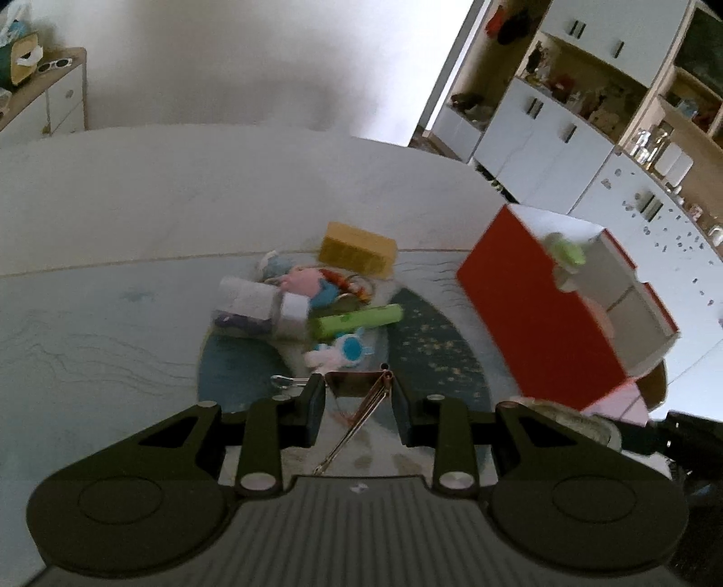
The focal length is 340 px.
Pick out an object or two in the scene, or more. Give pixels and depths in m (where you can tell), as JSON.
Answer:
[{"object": "clear bottle", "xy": [262, 307]}, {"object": "binder clip", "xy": [362, 384], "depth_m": 0.167}, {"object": "yellow box", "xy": [357, 249], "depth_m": 0.330}, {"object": "green tube", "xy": [357, 319], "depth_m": 0.287}, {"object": "table", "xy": [181, 190], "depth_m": 0.366}, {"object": "round mat", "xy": [434, 343], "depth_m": 0.321}]

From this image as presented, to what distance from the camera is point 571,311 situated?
0.837ft

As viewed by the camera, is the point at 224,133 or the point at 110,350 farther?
the point at 224,133

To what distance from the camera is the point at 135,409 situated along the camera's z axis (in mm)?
203

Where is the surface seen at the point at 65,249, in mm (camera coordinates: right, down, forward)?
(-295, -56, 265)

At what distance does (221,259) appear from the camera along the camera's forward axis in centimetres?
31.4

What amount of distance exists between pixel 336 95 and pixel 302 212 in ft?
3.167

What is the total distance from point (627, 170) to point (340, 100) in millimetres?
1679

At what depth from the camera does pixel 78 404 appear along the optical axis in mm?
188

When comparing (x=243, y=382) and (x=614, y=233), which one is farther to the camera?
(x=614, y=233)

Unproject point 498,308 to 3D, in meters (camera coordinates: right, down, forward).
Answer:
(0.160, 0.005, 0.338)

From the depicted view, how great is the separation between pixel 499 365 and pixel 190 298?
306 mm

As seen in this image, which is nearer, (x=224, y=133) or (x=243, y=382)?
(x=243, y=382)

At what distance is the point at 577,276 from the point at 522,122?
2216mm

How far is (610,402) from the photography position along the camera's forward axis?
337 millimetres

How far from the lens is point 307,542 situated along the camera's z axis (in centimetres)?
4.3

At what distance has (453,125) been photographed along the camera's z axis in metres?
2.715

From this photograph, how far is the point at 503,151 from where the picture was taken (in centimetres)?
228.3
